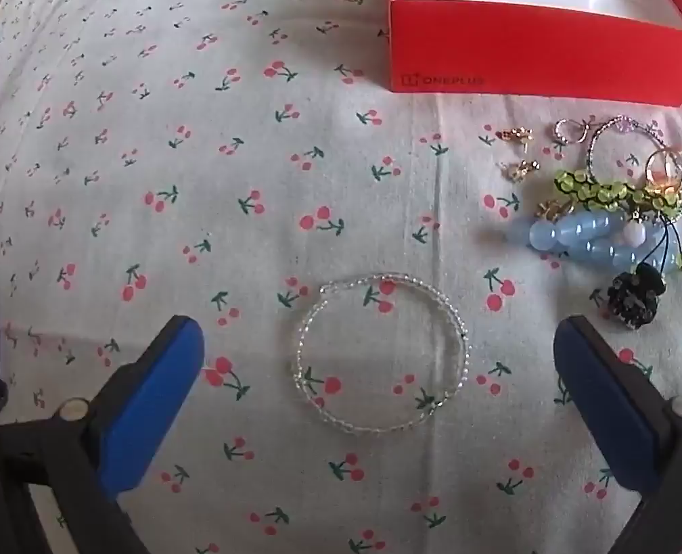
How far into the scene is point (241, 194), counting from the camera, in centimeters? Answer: 18.0
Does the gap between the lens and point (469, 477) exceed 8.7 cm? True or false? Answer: true
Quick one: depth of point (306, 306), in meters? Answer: 0.162
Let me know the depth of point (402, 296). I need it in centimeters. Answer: 15.8
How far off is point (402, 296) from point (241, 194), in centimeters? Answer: 8.4
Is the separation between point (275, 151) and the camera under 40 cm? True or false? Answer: true
